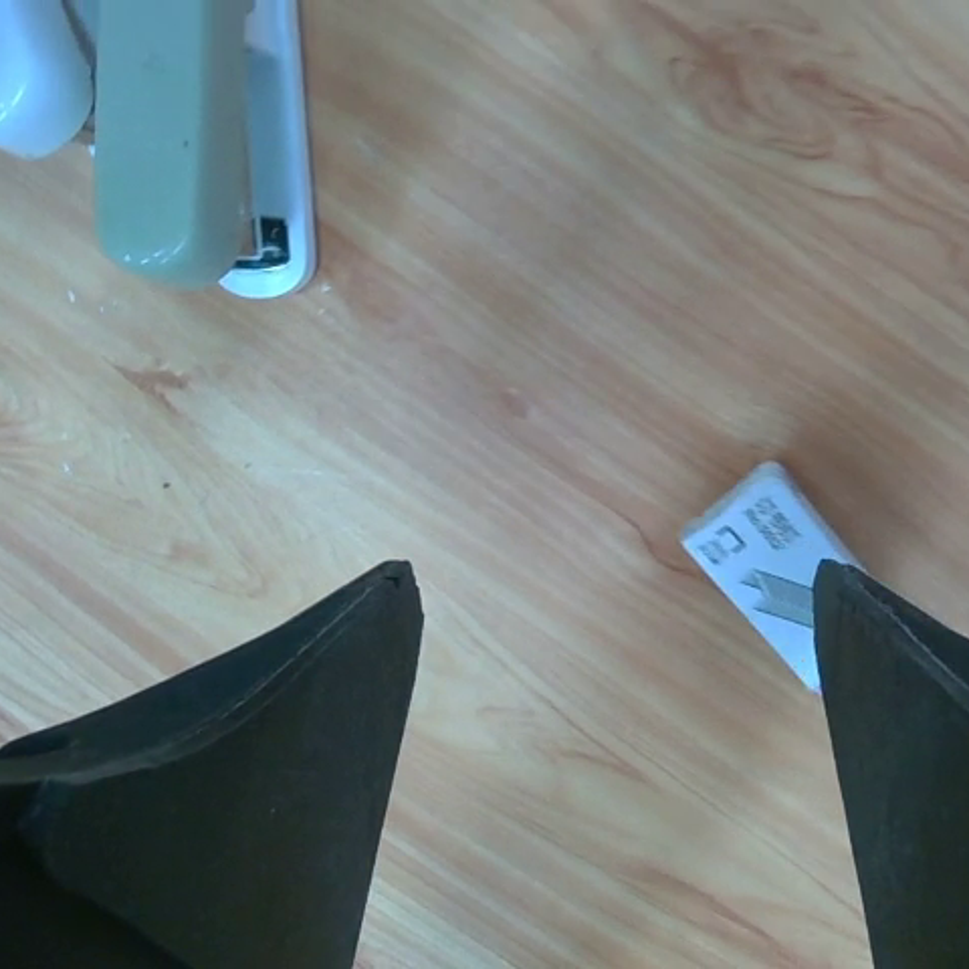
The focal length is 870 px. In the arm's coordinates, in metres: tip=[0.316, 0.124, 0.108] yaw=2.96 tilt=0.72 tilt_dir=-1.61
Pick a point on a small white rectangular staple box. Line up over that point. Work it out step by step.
Small white rectangular staple box: at (758, 544)
Going straight down, the gripper lands at: (642, 487)
Error right in the image ≈ 0.032 m
Error up in the image ≈ -0.011 m
Image right, in the arm's axes = (cos(yaw), sin(yaw)) = (cos(2.96), sin(2.96)) = (-0.984, 0.181)
Image up, in the arm's axes = (-sin(yaw), cos(yaw)) = (-0.181, -0.984)
Move = error right · image right + error up · image up = 0.032 · (-0.984, 0.181) + (-0.011) · (-0.181, -0.984) = (-0.029, 0.017) m
New position = tip + move = (0.316, 0.124) + (-0.029, 0.017) = (0.287, 0.141) m
Length of the move = √((-0.029)² + 0.017²) = 0.034 m
Lined up already (within 0.02 m)? 0.034 ≥ 0.02, so no
